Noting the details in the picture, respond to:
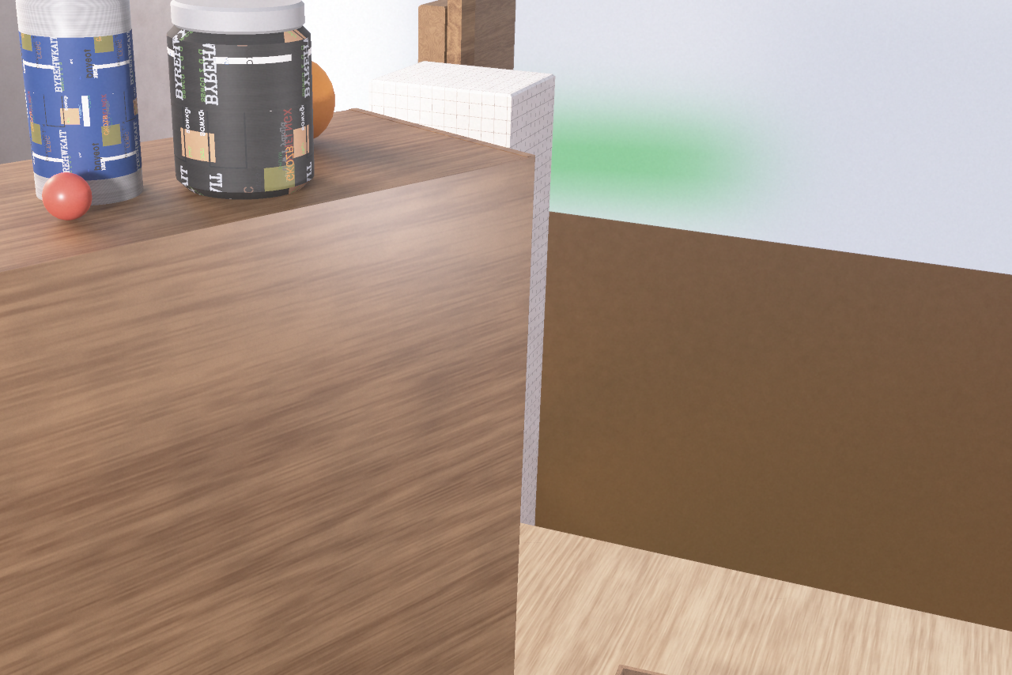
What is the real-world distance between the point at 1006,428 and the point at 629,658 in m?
2.70

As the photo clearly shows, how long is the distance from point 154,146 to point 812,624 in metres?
0.94

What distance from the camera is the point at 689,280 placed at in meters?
4.89

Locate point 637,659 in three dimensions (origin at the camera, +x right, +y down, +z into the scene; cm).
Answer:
(14.2, 34.8, 139.5)

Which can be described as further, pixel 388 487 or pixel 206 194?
pixel 388 487

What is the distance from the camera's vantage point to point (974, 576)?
2993 mm

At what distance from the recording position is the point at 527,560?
5.167 feet

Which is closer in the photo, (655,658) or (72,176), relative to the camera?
(72,176)

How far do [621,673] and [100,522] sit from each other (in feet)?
1.96

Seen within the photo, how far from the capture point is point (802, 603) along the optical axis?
1.51 meters

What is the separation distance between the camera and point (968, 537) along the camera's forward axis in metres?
3.16

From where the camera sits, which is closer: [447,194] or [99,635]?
[99,635]

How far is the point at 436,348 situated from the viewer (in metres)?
0.88

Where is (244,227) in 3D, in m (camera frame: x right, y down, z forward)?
(-0.150, -0.063, 0.741)

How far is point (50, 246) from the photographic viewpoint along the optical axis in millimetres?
683

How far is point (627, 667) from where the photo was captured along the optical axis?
46.57 inches

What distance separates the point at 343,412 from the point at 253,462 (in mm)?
72
